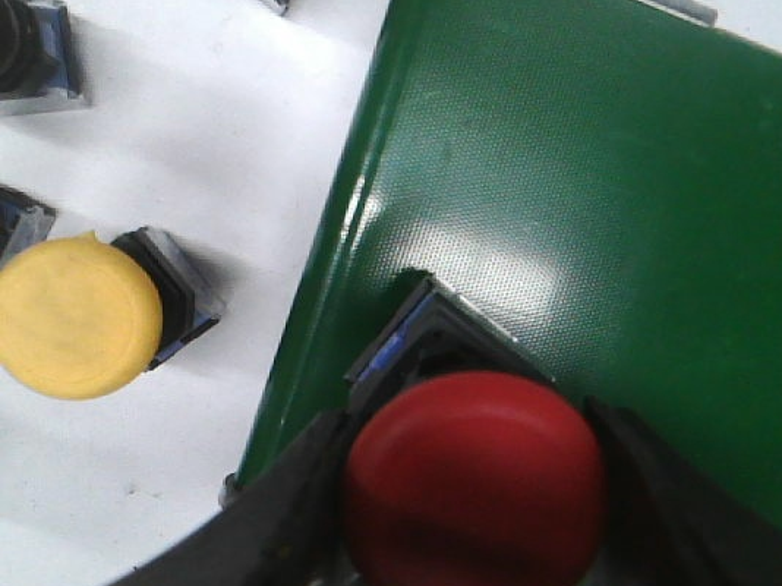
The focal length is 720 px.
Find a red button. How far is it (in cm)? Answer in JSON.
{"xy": [475, 500], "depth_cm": 10.1}
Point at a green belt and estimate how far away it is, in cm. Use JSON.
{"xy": [689, 238], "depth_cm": 19.0}
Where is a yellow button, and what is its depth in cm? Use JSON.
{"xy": [76, 315], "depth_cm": 16.9}
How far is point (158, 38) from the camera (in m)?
0.23
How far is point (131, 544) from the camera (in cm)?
24.5
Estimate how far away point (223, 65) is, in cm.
23.7
